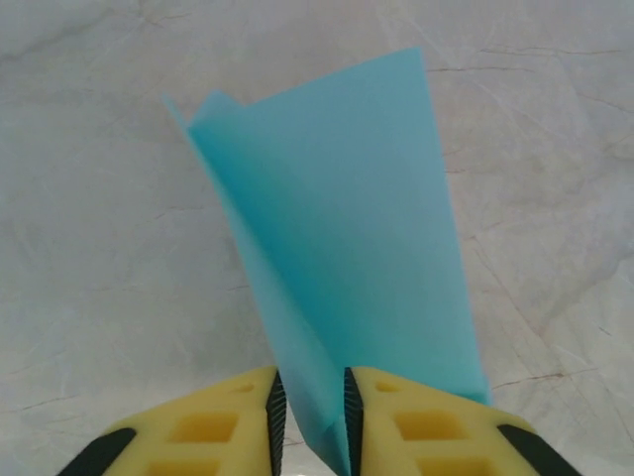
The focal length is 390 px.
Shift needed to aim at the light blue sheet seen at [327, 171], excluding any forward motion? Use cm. right by 0.5 cm; up by 3.6 cm
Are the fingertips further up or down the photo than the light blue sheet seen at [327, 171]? down
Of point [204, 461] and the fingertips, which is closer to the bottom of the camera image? point [204, 461]
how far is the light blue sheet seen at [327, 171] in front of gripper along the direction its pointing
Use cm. 5.7 cm
